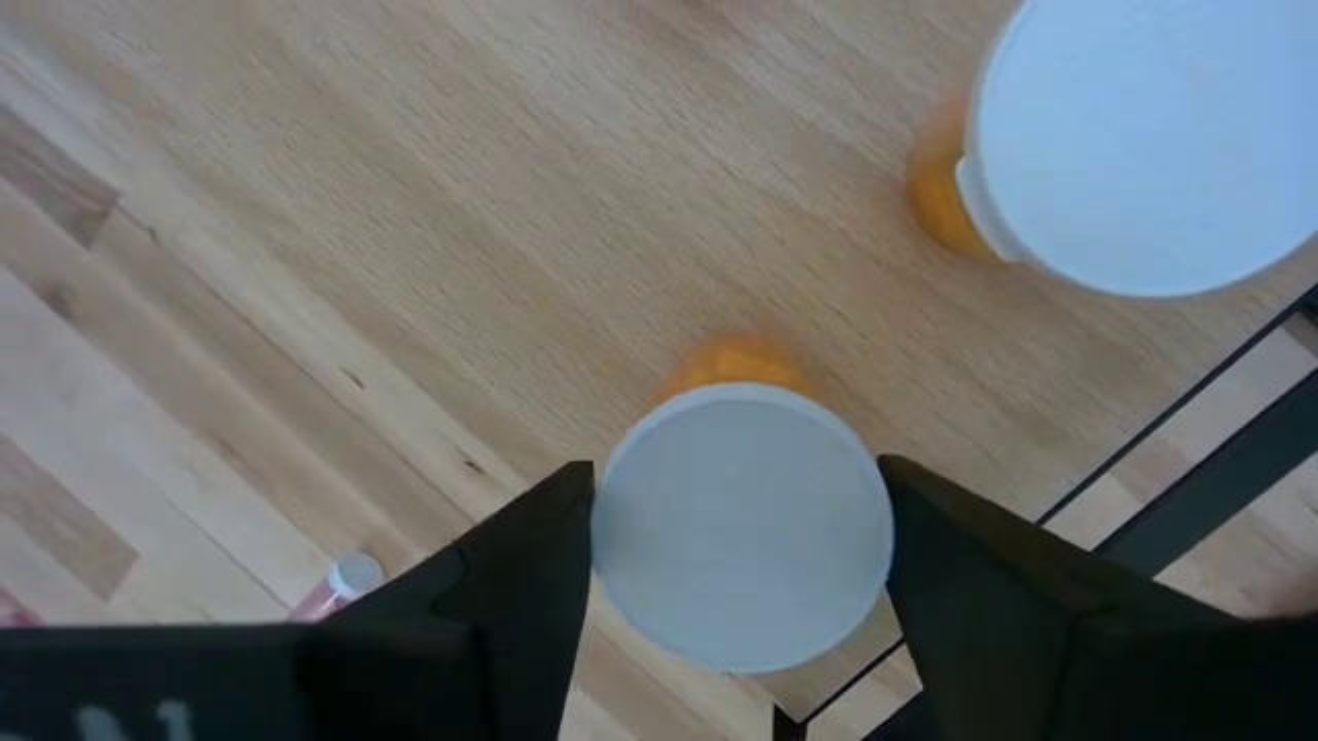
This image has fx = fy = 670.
Question: If the camera rolled a half turn around its lens axis, which side of the image would the pink bottle at [344, 575] be on, left or right?
Answer: right

Question: In a swap of the white cap at [744, 511] and the pink bottle at [344, 575], is the white cap at [744, 511]'s trip across the image toward the left or right?
Answer: left

Question: Pulled directly away from the camera, would the pink bottle at [344, 575] lead the way ahead of the white cap at [744, 511]?
Answer: yes

Question: A shout from the camera bounces off each object. Which of the pink bottle at [344, 575] or the white cap at [744, 511] sends its echo back quicker?
Answer: the white cap

